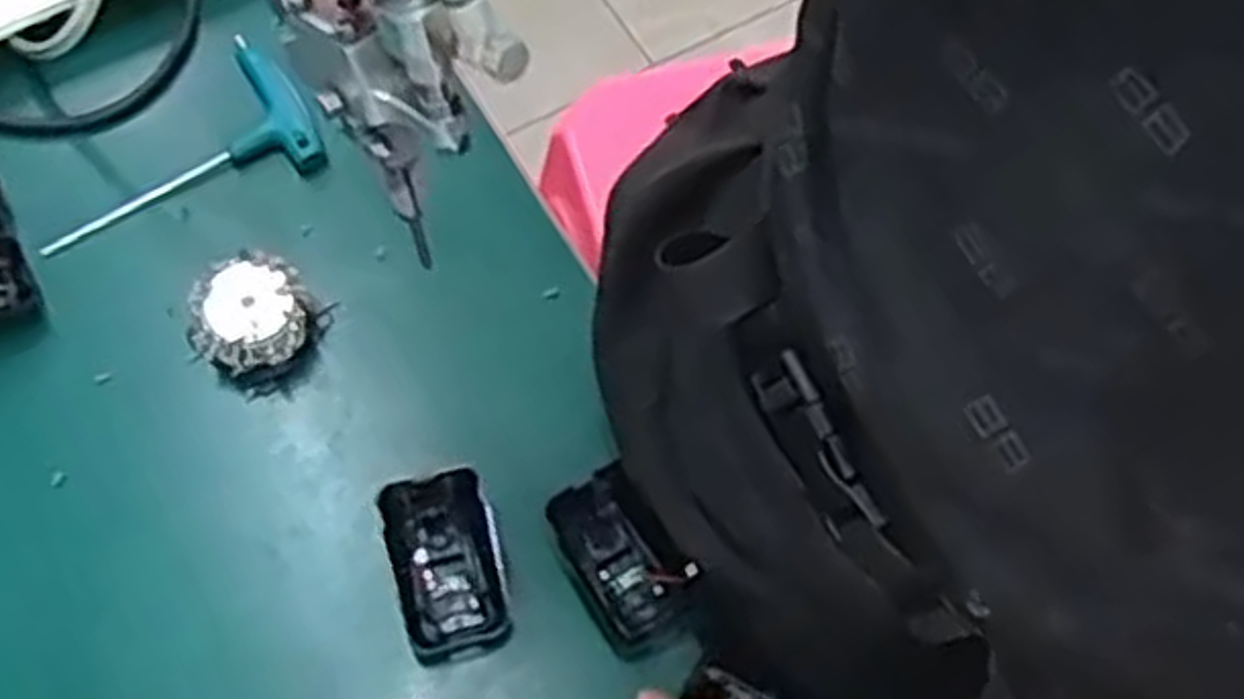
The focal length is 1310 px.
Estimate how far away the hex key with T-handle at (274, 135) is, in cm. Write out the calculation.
Opposite edges: (245, 38), (43, 258)
Real span ≈ 14.6 cm
Apparent span = sqrt((245 - 43)^2 + (258 - 38)^2) = 299 px
Distance = focal length * real span / apparent span = 1310 * 14.6 / 299 = 64.0 cm
